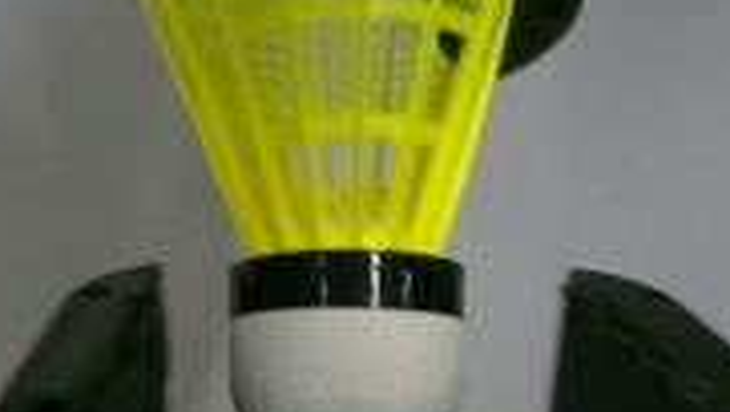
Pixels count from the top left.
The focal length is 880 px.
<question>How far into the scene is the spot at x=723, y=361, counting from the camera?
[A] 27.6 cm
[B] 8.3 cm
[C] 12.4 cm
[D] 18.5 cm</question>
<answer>[B]</answer>
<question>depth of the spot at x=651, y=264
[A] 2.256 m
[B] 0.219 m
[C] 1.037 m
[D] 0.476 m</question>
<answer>[B]</answer>
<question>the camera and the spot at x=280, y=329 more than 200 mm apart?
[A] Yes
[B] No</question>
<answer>[B]</answer>
